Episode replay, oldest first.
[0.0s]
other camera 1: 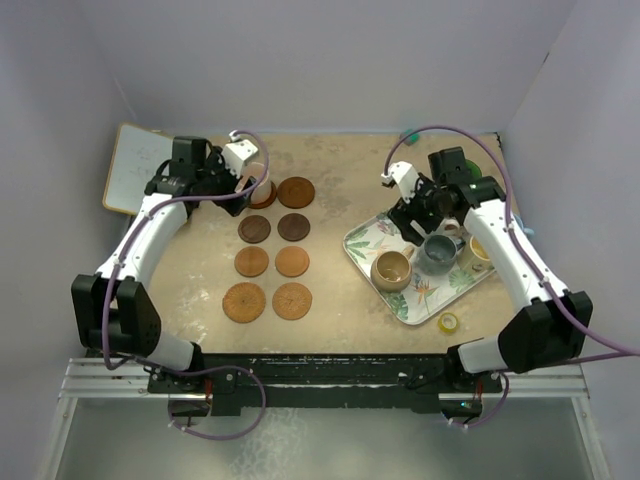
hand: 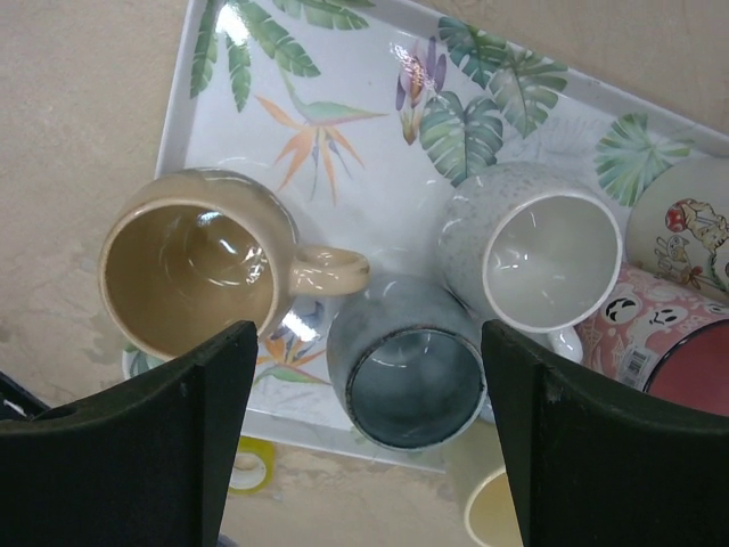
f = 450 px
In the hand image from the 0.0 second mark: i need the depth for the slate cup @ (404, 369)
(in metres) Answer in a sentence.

That's 0.326 meters.

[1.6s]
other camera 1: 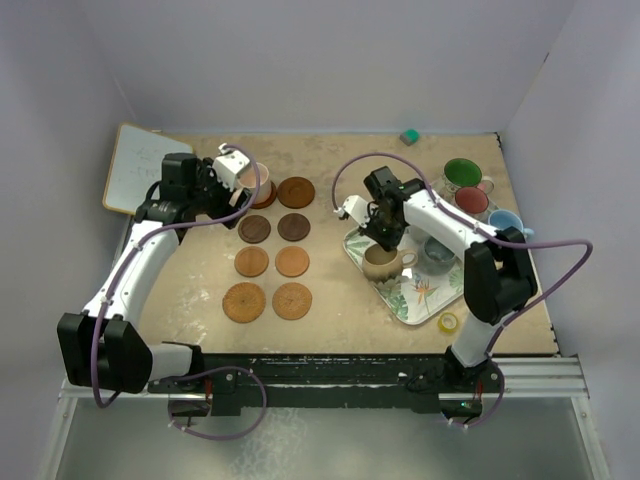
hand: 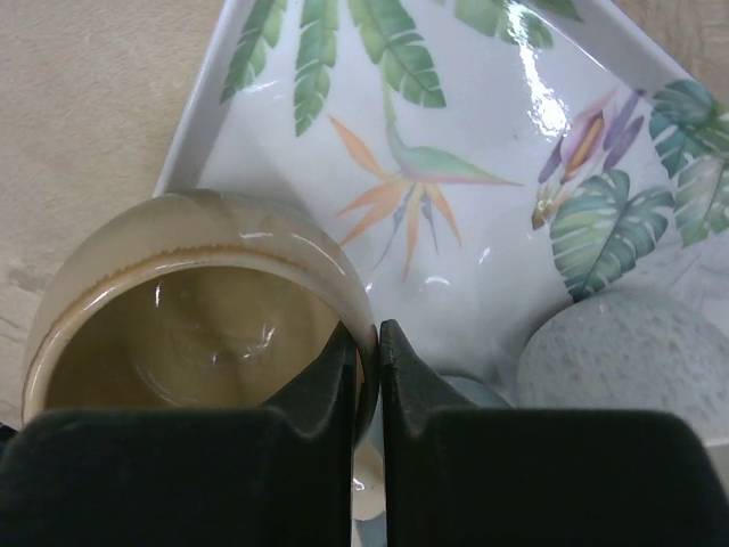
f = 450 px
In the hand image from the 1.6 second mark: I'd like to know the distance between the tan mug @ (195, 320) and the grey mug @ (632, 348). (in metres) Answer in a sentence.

It comes to 0.170 meters.

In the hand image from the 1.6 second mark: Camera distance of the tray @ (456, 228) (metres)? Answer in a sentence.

It's roughly 0.193 meters from the lens.

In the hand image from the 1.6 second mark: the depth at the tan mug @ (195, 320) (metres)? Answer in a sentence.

The depth is 0.170 meters.

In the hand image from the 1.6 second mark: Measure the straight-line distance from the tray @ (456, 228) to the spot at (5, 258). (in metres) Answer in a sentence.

It comes to 0.196 meters.

